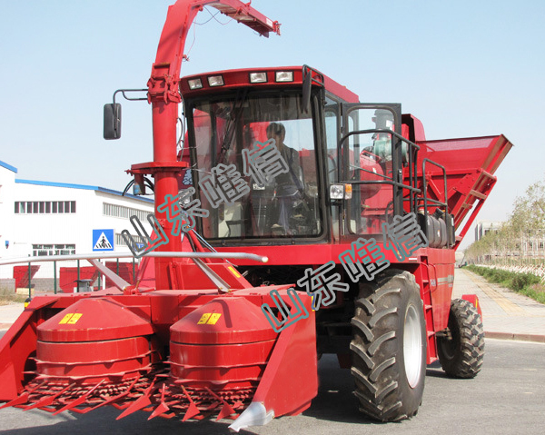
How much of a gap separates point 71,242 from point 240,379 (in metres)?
45.4

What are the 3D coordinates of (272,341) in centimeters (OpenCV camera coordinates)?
(0, 92, 479)

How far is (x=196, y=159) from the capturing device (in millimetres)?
6859

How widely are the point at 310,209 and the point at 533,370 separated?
5.25 meters

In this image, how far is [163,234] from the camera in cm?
572

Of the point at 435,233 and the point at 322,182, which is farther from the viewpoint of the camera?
the point at 435,233

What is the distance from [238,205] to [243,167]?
0.40m

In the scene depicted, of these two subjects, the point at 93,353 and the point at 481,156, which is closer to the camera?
the point at 93,353

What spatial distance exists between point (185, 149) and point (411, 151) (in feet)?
8.53

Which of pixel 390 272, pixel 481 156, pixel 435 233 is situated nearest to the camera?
pixel 390 272

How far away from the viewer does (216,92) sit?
6.59 m

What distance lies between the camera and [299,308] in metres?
5.04

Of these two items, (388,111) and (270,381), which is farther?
(388,111)

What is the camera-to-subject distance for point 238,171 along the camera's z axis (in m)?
6.59

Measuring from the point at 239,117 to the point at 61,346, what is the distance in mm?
2902

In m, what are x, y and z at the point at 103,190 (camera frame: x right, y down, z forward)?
(-11.92, -1.92, 45.38)

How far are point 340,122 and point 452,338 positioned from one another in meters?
3.81

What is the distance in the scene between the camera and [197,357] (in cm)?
459

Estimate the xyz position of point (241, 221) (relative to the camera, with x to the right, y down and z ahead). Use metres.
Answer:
(-0.32, 0.04, 6.65)

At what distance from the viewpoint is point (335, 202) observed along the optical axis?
6.43 meters

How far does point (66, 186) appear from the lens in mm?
48281

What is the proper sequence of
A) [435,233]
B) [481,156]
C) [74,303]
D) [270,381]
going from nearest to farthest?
[270,381] → [74,303] → [435,233] → [481,156]

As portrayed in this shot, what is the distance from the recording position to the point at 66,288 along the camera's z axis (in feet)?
71.0
